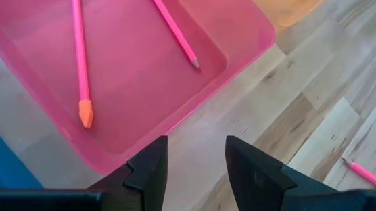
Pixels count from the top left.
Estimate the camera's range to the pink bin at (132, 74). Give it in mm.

Maybe 218 millimeters.

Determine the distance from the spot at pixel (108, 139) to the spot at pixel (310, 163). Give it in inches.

Roughly 8.7 inches in a straight line.

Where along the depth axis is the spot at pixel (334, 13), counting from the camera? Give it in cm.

Roughly 32.9 centimeters from the viewpoint.

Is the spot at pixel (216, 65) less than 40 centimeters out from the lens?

yes

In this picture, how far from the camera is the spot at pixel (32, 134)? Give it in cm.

About 18.0 centimeters.

